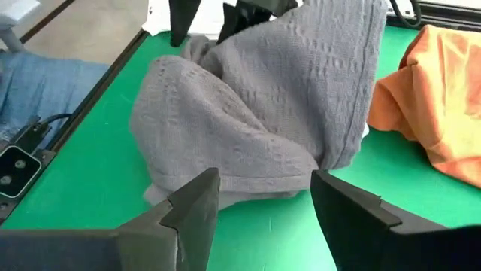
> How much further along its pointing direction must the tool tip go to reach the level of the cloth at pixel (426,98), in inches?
5.8in.
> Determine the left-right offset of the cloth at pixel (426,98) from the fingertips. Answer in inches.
Right: 6.9in.
